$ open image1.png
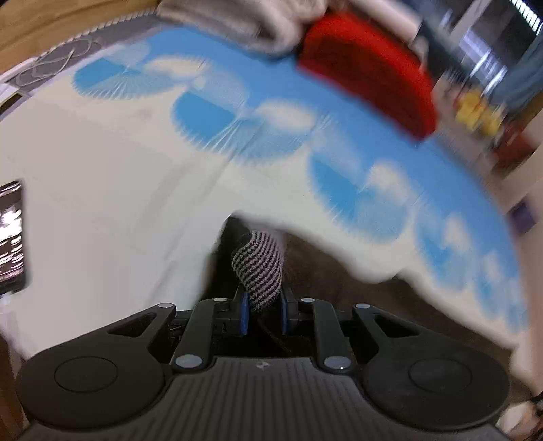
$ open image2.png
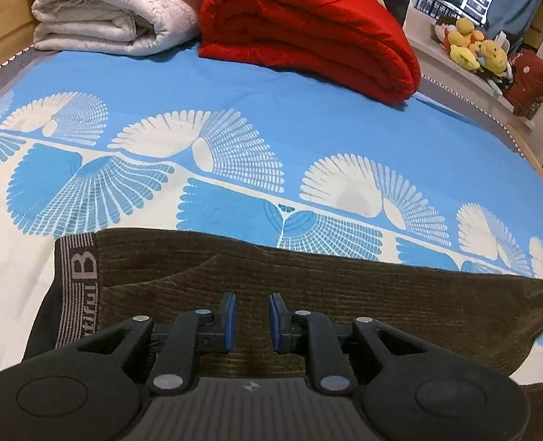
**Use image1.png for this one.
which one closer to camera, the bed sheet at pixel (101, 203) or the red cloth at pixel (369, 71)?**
The bed sheet

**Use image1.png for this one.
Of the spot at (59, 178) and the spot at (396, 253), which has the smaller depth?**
The spot at (59, 178)

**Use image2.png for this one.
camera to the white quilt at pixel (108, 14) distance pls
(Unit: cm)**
48.2 centimeters

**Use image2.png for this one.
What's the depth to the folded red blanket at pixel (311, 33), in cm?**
53.1 centimeters

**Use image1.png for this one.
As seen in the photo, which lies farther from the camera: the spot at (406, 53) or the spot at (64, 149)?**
The spot at (406, 53)

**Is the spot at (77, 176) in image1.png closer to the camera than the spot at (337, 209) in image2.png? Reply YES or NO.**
YES

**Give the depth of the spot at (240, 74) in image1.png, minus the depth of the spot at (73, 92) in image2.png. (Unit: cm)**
14.3 centimeters

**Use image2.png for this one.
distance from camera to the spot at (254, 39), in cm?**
57.0 centimeters

